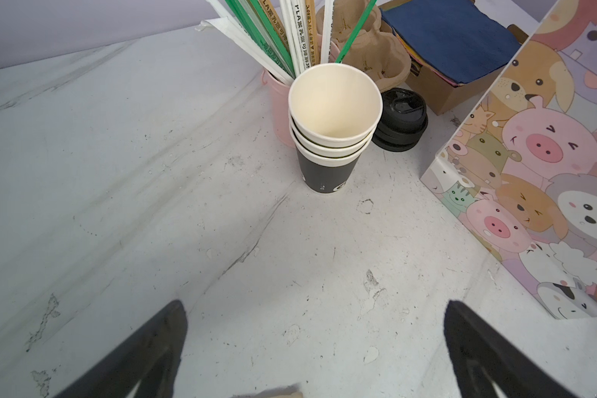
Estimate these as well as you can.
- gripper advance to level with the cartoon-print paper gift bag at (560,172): 123 millimeters
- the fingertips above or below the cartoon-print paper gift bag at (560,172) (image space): below
